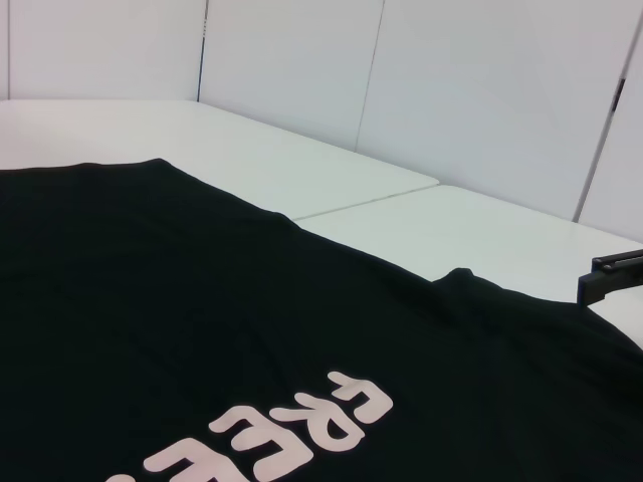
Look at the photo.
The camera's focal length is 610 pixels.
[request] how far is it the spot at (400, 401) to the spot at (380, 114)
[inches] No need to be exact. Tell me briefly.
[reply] About 27 inches.
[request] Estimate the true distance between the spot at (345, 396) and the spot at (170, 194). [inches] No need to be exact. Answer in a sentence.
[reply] They're about 14 inches apart.
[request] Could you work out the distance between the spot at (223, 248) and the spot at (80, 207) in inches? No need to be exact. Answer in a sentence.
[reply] The distance is about 6 inches.
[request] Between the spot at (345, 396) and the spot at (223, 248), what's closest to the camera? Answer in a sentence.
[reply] The spot at (345, 396) is the nearer one.
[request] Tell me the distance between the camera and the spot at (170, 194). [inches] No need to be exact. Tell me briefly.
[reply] Around 25 inches.
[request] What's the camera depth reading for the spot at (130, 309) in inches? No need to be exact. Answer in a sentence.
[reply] It's 16 inches away.
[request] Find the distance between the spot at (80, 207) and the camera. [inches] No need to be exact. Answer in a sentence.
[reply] I'd estimate 22 inches.
